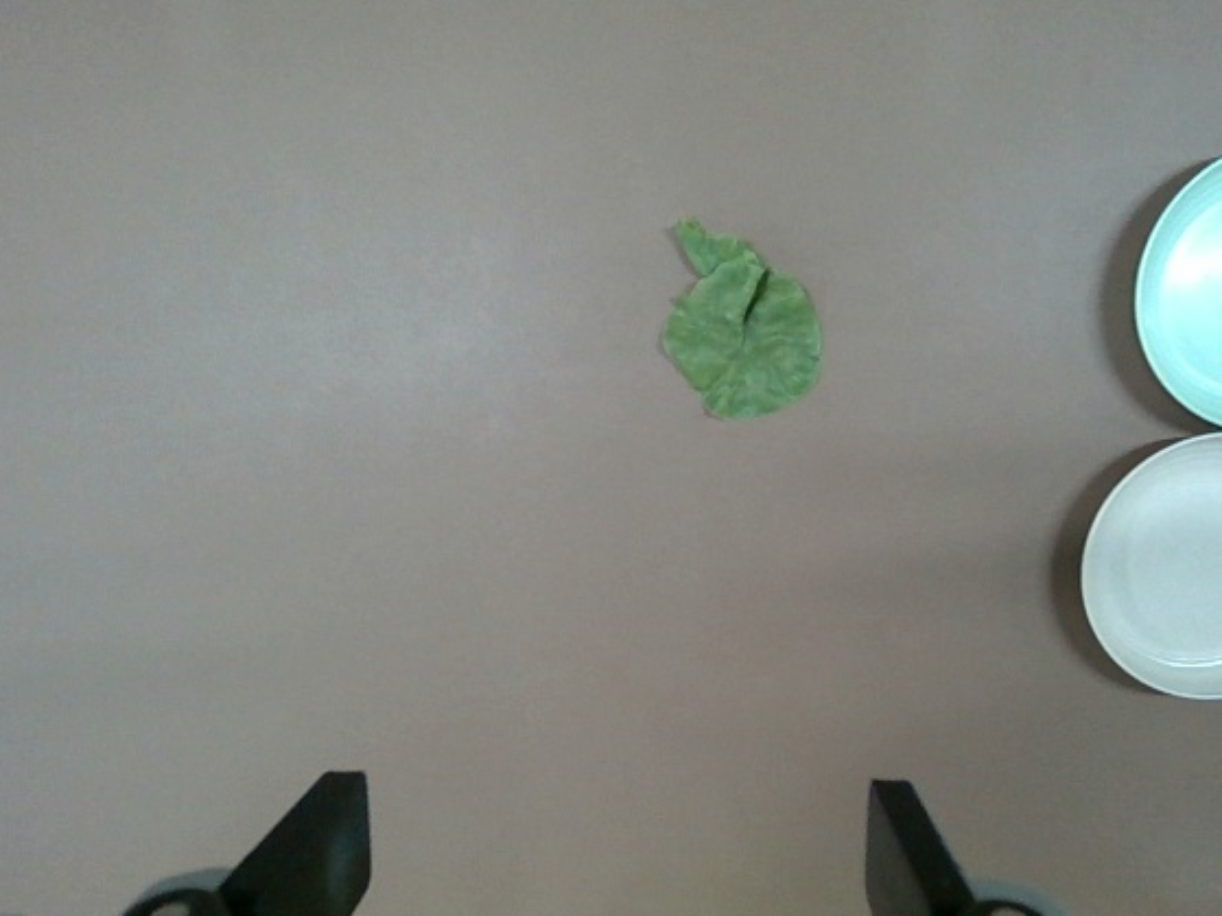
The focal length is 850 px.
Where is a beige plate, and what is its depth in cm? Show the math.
Location: (1218, 565)
Endpoints: (1220, 433), (1220, 698)
Size in the image = 698 - 433 = 265 px
Real size ≈ 19.8 cm
Distance from the camera = focal length · real size / size in the image = 850 · 19.8 / 265 = 63.5 cm
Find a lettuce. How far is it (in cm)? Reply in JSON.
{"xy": [744, 329], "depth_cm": 60.6}
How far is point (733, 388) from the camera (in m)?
0.618
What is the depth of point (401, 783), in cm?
67.4
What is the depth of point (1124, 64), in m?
0.579
